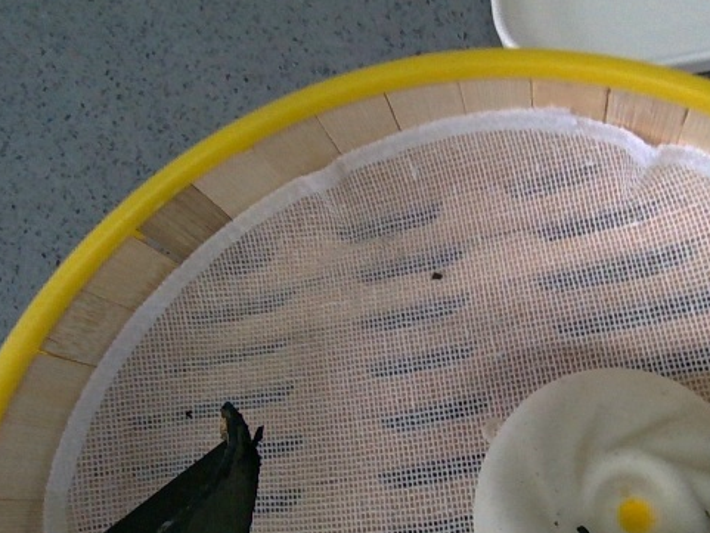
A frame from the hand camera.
Mirror this picture across its vertical midline: is the round white steamed bun now right or left of centre?
(A) right
(B) left
(B)
Which half of the frame is the better place to drop a tool that must not touch the round white steamed bun, left or right?
(A) right
(B) left
(B)
Is the yellow-rimmed wooden steamer basket seen at x=27, y=396 more or less of a hazard to an arm working on the left side of the view than to one on the right?
(A) more
(B) less
(A)
